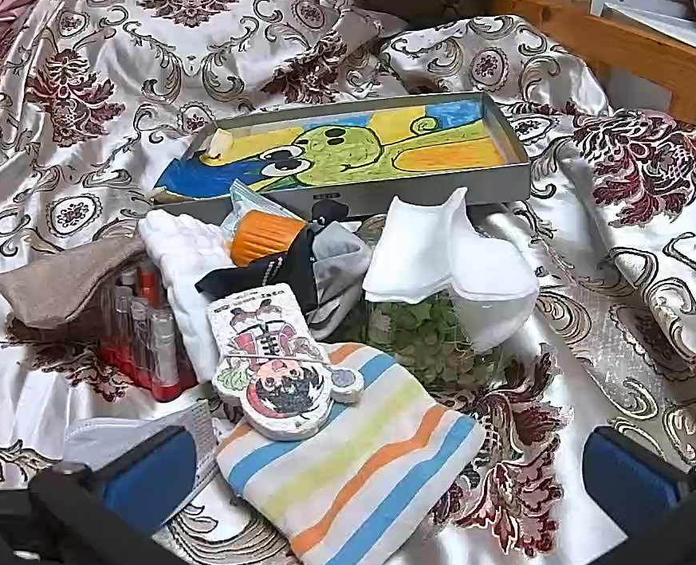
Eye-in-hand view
1. Quick one: depth of the grey-brown cloth near 57,286?
[A] 14.1 in
[B] 8.5 in
A
2. Quick one: depth of the striped cloth near 355,461?
[A] 2.6 in
[B] 1.2 in
[C] 5.5 in
[D] 11.8 in
D
3. Quick one: depth of point 357,548?
[A] 22.3 in
[B] 7.2 in
[C] 10.5 in
[D] 15.3 in
C
4. Quick one: depth of the orange cup near 260,234?
[A] 7.4 in
[B] 15.3 in
B
5. Quick one: depth of point 492,380?
[A] 3.7 in
[B] 7.3 in
[C] 14.4 in
C
6. Quick one: depth of point 626,382?
[A] 22.4 in
[B] 15.0 in
B
